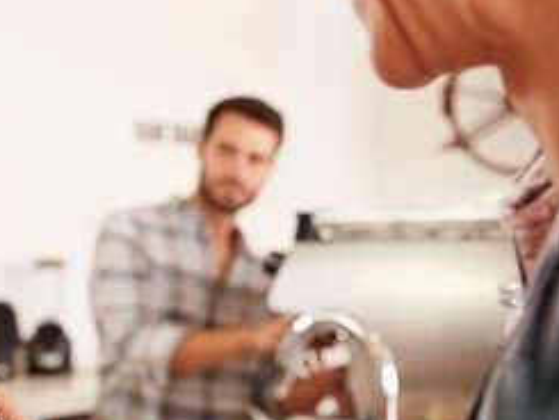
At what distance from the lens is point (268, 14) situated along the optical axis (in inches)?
206

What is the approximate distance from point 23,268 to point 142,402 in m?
1.41

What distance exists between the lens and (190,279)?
9.58ft

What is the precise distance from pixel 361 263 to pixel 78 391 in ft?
6.64

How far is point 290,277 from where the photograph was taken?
2.09 m

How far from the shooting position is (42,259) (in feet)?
13.6

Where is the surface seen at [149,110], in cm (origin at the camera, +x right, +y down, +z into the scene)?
(-54, -41, 462)

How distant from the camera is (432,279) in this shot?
6.32 ft

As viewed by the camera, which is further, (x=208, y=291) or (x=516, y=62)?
(x=208, y=291)

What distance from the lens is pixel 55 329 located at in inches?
159

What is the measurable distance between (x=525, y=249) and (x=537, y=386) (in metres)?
0.49

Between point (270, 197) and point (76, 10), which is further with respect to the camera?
point (270, 197)

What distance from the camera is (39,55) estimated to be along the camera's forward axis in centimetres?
416

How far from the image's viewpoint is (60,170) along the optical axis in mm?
4239

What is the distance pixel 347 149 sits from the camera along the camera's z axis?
5.73 meters

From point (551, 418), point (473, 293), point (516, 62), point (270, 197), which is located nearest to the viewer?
point (551, 418)

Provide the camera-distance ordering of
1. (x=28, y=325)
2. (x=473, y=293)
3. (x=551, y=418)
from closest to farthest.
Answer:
(x=551, y=418), (x=473, y=293), (x=28, y=325)

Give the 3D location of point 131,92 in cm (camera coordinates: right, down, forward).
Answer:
(-61, -48, 453)

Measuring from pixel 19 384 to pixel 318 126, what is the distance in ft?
7.42

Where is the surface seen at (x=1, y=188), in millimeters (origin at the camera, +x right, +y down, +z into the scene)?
(-1019, -80, 4015)

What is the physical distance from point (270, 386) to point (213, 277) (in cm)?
34

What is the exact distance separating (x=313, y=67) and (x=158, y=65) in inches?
43.4

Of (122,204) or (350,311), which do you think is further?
(122,204)
